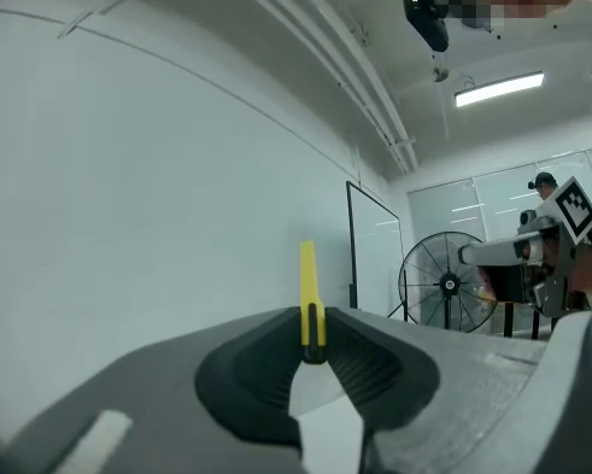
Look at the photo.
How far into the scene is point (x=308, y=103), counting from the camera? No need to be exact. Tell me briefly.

The camera is separated from point (x=308, y=103) by 1357 millimetres.

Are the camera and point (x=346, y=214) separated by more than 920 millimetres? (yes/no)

Yes.

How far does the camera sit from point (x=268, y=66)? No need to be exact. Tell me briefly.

From the lens, point (x=268, y=66) is about 1041 millimetres away.

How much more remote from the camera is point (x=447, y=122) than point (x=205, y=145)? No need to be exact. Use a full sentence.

Behind point (x=205, y=145), at a greater camera distance, sits point (x=447, y=122), by 1317 millimetres.

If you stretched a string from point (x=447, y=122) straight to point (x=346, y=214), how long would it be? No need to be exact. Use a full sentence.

The segment joining point (x=447, y=122) and point (x=346, y=214) has a length of 2612 millimetres.

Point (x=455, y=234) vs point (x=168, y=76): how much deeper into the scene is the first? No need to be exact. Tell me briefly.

The extra depth of point (x=455, y=234) over point (x=168, y=76) is 493 millimetres.

